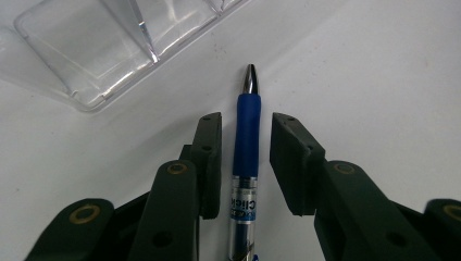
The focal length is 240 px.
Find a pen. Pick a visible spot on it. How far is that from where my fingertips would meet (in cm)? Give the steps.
Where the fingertips would meet: pixel (251, 134), depth ≈ 11.2 cm
Pen: pixel (245, 151), depth ≈ 10.7 cm
Ahead = object depth - fingertip depth = 10.7 - 11.2 = -0.5 cm
Right of the fingertips ≈ -0.3 cm
Down from the fingertips ≈ 0.8 cm
Total distance = √(ahead² + right² + down²) = √((-0.5)² + (-0.3)² + 0.8²) = 1.0 cm
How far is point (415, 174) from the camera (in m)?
0.13
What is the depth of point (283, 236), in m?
0.12
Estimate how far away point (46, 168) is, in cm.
10.5
